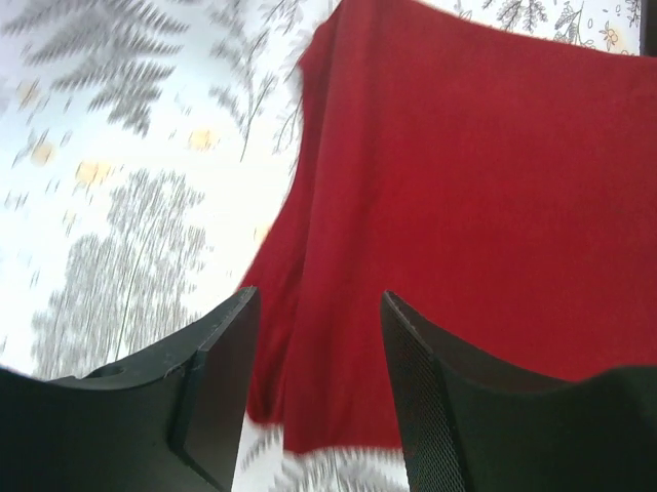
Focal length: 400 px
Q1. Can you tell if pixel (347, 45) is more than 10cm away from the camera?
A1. yes

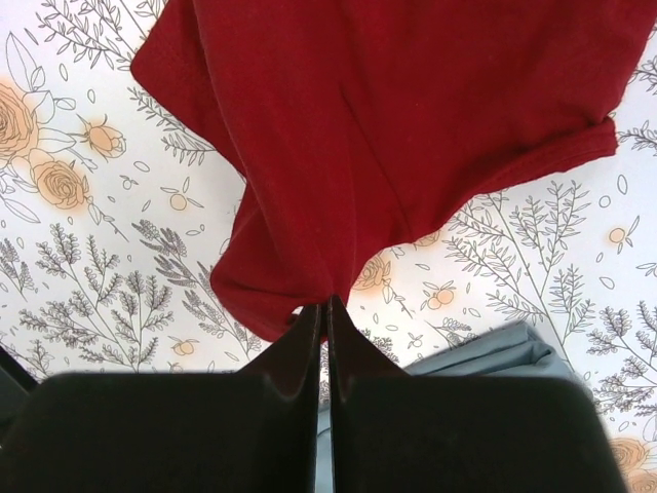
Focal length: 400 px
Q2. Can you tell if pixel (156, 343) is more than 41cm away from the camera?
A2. no

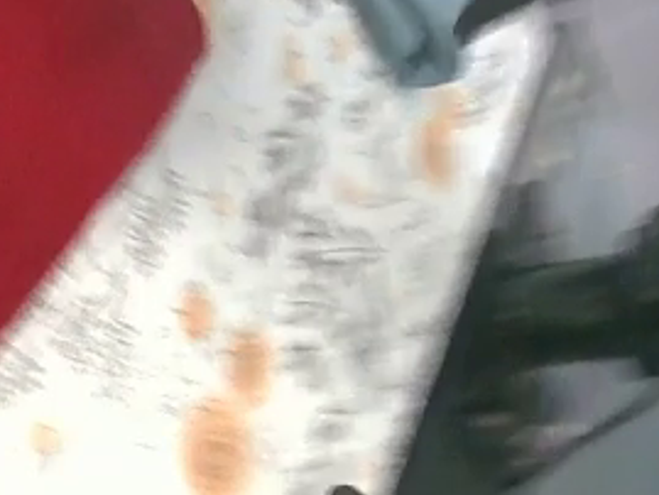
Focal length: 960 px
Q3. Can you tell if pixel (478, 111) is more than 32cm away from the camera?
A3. yes

